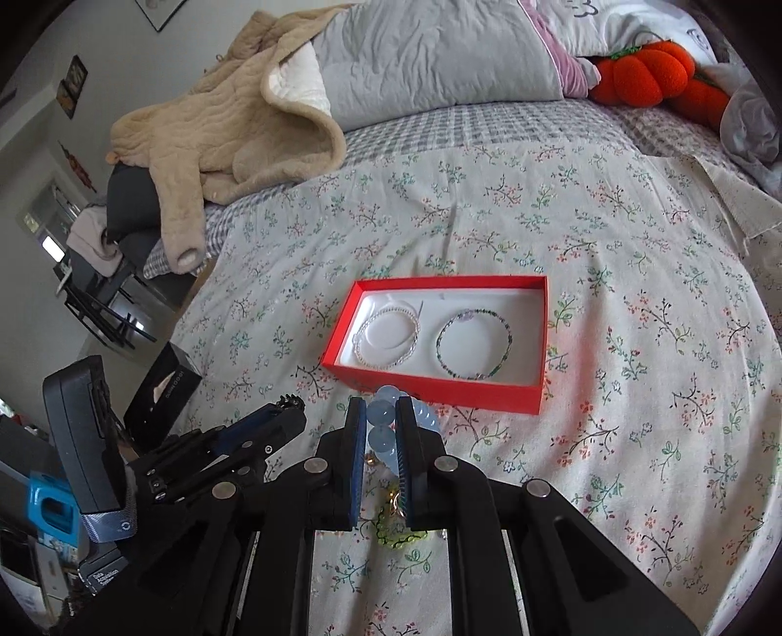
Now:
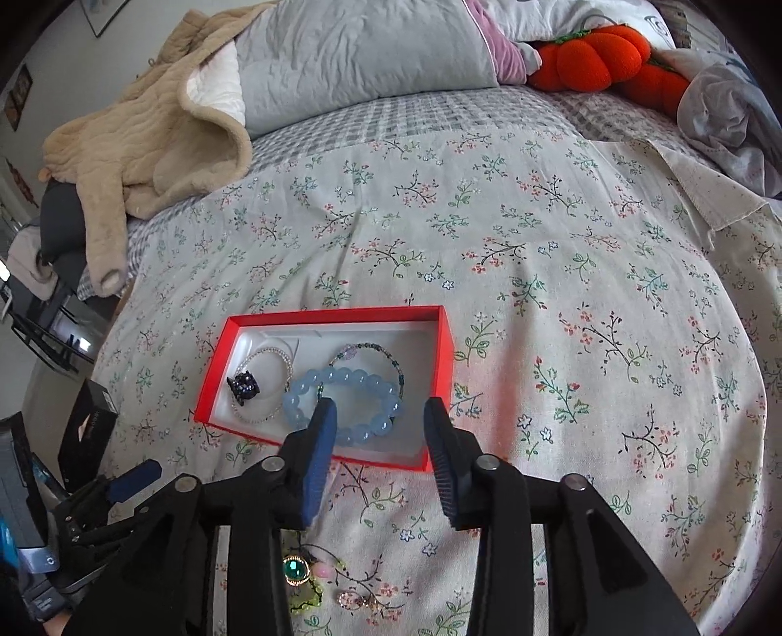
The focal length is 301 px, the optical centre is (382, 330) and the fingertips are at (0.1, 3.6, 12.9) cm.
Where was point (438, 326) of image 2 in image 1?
[544, 292]
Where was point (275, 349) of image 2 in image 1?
[400, 309]
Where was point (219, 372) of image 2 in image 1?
[344, 327]
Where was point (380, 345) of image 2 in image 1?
[494, 311]
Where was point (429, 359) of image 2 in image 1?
[536, 317]
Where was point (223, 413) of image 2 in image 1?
[347, 362]
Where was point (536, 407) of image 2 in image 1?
[609, 364]
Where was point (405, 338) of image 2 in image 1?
[516, 302]
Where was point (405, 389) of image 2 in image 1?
[512, 346]
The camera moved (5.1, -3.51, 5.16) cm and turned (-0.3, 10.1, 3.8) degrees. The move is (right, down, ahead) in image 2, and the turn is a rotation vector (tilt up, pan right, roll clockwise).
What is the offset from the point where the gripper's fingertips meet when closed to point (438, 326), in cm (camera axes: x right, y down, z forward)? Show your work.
In image 1: (544, 292)
Lens distortion: too large to triangulate
Estimated depth ≈ 16.6 cm
Right of the camera = (x - centre x) · depth / focal length = (438 - 382) · 16.6 / 301 = 3.1 cm
Down from the camera = (y - centre y) · depth / focal length = (326 - 330) · 16.6 / 301 = -0.2 cm
From the fingertips = (right, down, depth) - fingertips = (3.1, -0.2, 16.6) - (0.1, 3.6, 12.9) = (3.0, -3.8, 3.7) cm
Between the fingers? no
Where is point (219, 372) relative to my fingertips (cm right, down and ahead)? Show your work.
In image 1: (344, 327)
Lens distortion: too large to triangulate
Estimated depth ≈ 22.2 cm
Right of the camera ≈ -13.5 cm
Down from the camera ≈ 3.5 cm
From the fingertips = (right, down, depth) - fingertips = (-13.5, 3.5, 22.2) - (0.1, 3.6, 12.9) = (-13.6, -0.1, 9.3) cm
Between the fingers? no
